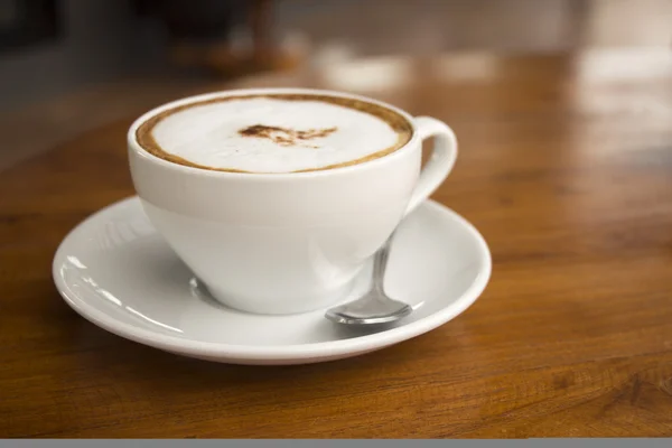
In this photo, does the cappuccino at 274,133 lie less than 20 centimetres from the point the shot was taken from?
no
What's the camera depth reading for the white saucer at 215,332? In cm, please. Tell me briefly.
I'd say 42.8 centimetres.
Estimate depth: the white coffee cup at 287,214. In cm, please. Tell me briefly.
Approximately 40.8 centimetres.
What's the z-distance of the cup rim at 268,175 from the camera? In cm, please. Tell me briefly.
It's roughly 40.1 centimetres from the lens.
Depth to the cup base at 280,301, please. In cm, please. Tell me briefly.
Its depth is about 43.9 centimetres.
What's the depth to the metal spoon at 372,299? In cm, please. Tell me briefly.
That's 43.9 centimetres.
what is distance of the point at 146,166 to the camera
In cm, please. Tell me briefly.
It's about 42.0 centimetres away.
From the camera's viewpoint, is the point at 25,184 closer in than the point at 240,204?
no
